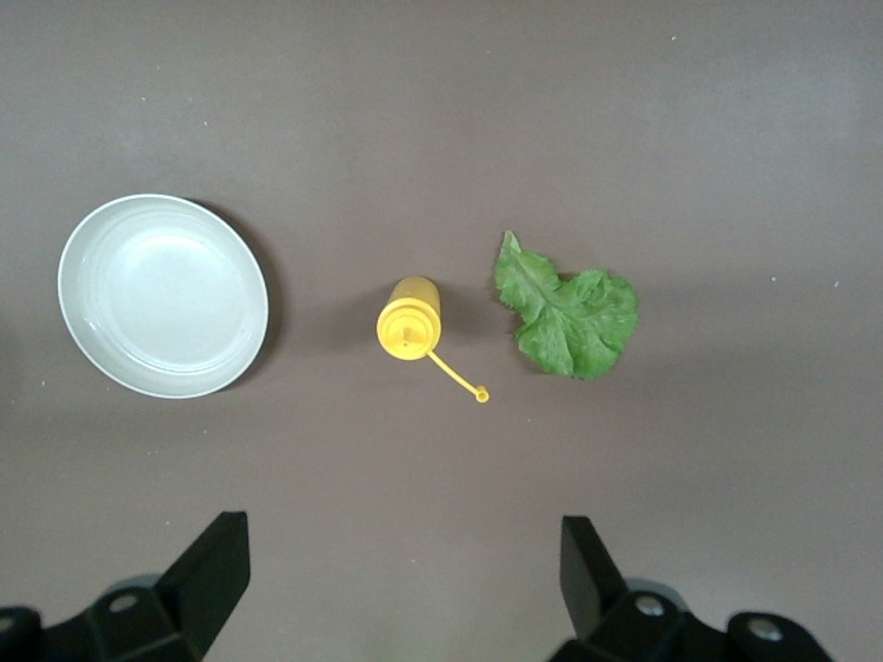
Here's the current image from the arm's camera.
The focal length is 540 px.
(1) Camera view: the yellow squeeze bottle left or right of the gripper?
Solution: Hmm, left.
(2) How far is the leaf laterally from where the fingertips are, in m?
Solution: 0.150 m right.
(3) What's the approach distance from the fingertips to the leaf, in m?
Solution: I'd say 0.370 m.
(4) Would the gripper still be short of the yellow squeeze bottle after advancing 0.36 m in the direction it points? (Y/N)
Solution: N
